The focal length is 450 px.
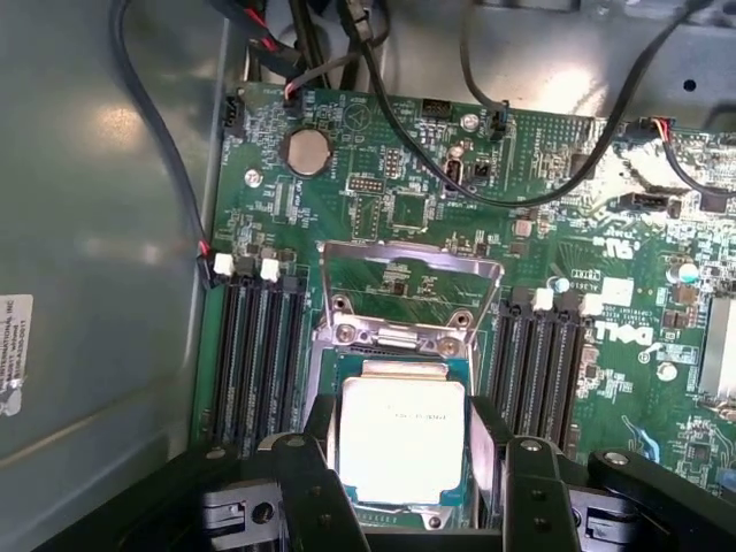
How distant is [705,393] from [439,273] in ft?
0.429

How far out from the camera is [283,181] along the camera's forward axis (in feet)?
0.688

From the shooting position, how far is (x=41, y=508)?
0.127 meters

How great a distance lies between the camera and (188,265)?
0.647 ft

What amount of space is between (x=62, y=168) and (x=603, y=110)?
0.219m

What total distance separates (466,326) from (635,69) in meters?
0.126

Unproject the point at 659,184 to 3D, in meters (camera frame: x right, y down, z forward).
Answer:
(0.130, -0.043, 0.199)

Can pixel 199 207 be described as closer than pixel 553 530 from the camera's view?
No

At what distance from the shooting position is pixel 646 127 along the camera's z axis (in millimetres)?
186

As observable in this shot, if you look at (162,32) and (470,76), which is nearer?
(162,32)

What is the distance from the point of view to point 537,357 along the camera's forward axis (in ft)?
0.662

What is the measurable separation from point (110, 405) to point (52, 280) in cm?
5.5

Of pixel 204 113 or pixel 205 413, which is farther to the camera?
pixel 205 413

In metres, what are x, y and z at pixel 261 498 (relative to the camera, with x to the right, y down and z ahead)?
(-0.023, 0.047, 0.096)

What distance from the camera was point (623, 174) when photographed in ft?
0.656

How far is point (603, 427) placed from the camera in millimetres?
204

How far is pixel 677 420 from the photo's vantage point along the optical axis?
20.2cm

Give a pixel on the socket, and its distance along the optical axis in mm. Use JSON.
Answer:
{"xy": [351, 338], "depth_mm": 203}

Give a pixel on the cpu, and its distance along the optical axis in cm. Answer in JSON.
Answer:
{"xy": [397, 424], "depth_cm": 14.3}
